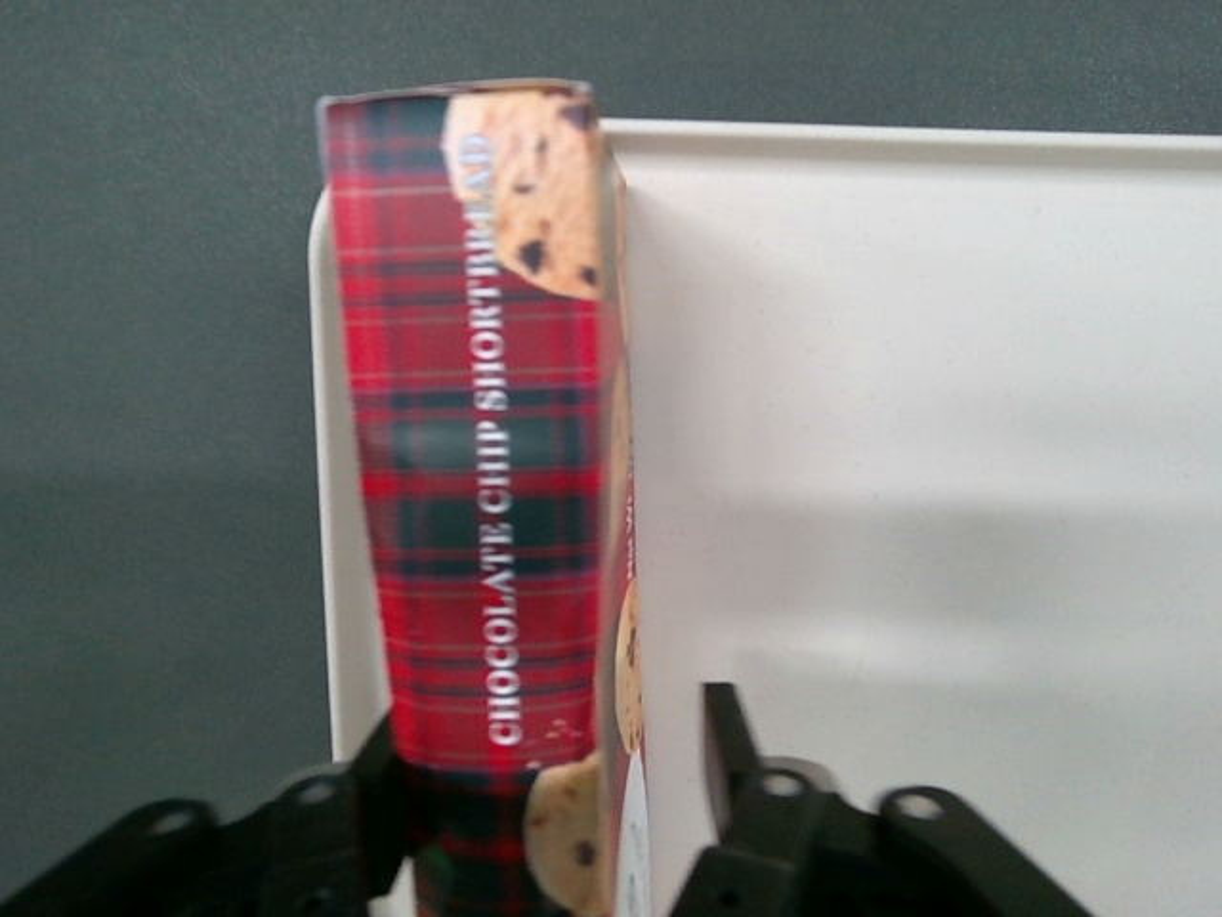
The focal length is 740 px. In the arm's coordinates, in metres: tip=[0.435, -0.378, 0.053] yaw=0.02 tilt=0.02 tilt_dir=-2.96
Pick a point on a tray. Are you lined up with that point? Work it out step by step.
Tray: at (927, 352)
Going straight down, the gripper lands at: (561, 706)
Offset right in the picture ≈ 0.095 m
Offset up in the picture ≈ 0.075 m
Picture right, in the arm's axes = (cos(yaw), sin(yaw)) = (cos(0.02), sin(0.02)) = (1.000, 0.020)
Picture up, in the arm's axes = (-sin(yaw), cos(yaw)) = (-0.020, 1.000)
Move = offset right * picture right + offset up * picture up = 0.095 * (1.000, 0.020) + 0.075 * (-0.020, 1.000) = (0.093, 0.077) m
Goal = tip + move = (0.435, -0.378) + (0.093, 0.077) = (0.528, -0.301) m
Length of the move = sqrt(0.093^2 + 0.077^2) = 0.121 m
Lined up (within 0.02 m)? 0.121 >= 0.02, so no
